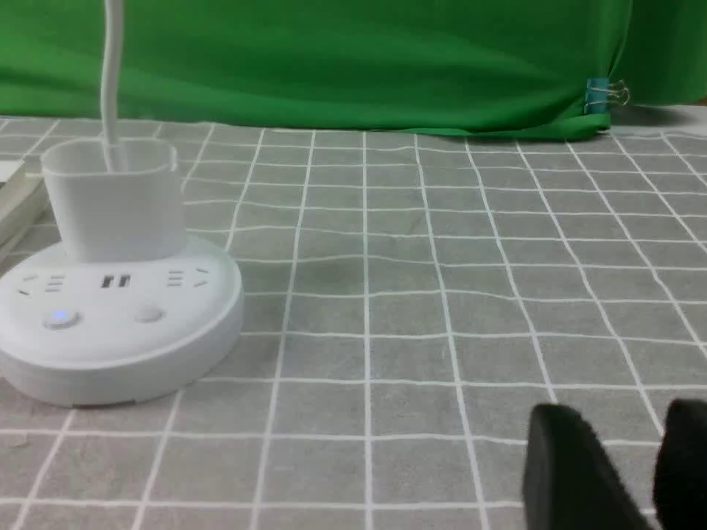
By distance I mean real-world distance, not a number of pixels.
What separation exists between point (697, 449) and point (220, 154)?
1.749 feet

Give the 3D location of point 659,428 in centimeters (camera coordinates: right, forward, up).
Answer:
(14.9, 32.1, -8.0)

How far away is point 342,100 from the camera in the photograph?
2.098 ft

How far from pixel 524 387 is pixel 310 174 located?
0.283 metres

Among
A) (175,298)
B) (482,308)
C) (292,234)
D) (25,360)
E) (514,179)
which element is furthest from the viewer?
(514,179)

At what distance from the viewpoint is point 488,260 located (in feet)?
1.475

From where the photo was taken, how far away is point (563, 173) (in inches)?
22.47

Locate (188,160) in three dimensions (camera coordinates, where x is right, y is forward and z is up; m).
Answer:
(-0.139, 0.574, 0.088)

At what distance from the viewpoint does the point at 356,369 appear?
1.167 feet

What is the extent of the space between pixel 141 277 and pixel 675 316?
0.315 meters

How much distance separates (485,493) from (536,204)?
0.289 metres

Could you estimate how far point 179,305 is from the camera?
1.166ft

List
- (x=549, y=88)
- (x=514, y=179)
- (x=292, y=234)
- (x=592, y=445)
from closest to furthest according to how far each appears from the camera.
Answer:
(x=592, y=445) < (x=292, y=234) < (x=514, y=179) < (x=549, y=88)

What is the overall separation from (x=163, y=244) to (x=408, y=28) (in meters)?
0.334

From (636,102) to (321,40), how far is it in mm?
308

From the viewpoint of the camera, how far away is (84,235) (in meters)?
0.378

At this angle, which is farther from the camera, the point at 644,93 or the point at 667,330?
the point at 644,93

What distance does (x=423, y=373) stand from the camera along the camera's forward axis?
1.161ft

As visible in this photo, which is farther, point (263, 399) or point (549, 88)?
point (549, 88)

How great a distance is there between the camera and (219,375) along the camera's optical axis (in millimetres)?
352

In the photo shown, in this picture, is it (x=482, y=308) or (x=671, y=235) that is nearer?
(x=482, y=308)

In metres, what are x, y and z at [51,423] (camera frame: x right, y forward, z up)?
(-0.143, 0.322, -0.075)

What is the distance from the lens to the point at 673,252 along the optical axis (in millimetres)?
463
